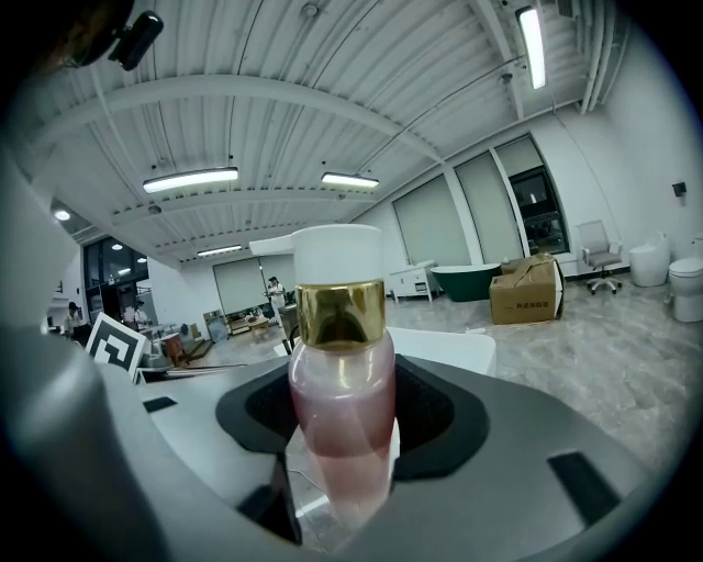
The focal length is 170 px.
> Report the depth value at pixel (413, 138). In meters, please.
I'd estimate 2.033 meters.
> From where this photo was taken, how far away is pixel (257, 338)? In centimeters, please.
Looks like 376.5 centimeters.
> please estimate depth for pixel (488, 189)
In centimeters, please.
The camera is 236.1 centimeters from pixel (488, 189).
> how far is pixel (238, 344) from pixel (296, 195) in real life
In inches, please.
Straight line: 149.1 inches.
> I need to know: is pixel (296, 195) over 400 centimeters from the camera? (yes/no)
No.
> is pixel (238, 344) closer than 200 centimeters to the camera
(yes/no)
No.
